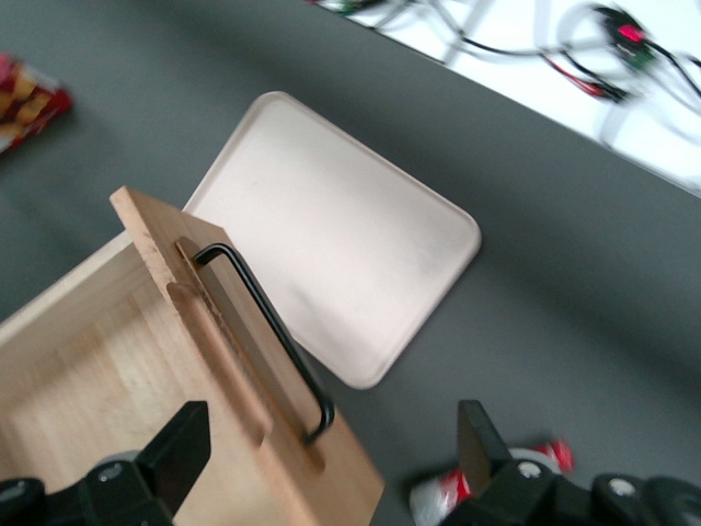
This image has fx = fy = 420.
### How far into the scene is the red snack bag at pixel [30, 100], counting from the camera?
About 66.7 centimeters from the camera.

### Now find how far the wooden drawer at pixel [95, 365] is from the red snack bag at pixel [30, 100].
It's about 54.2 centimeters.

